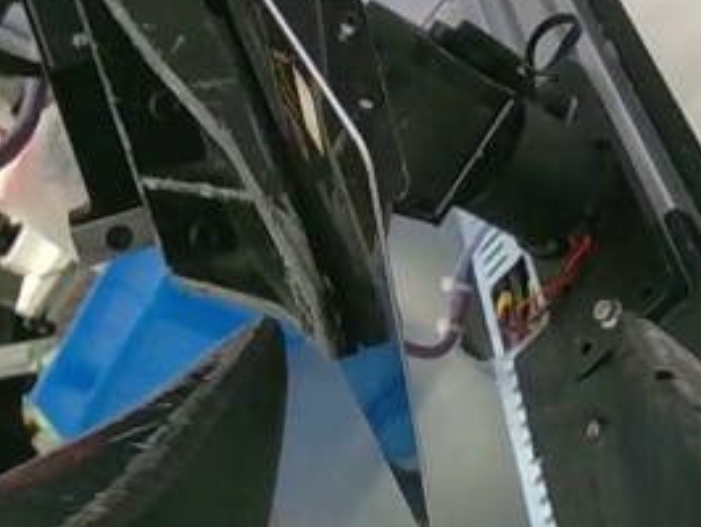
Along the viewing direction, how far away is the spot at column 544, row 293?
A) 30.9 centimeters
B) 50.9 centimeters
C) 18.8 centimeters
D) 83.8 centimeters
B
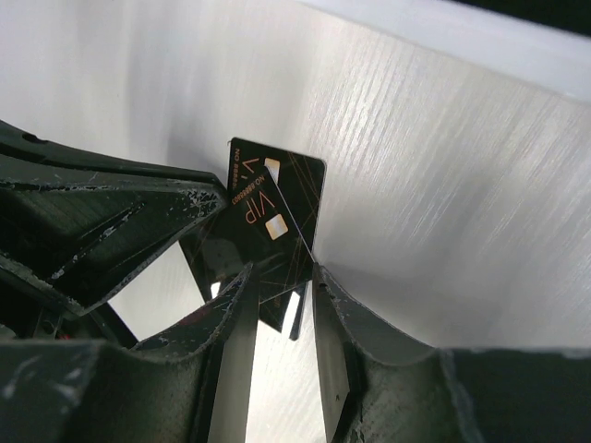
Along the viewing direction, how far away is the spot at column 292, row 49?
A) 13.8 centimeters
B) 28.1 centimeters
A
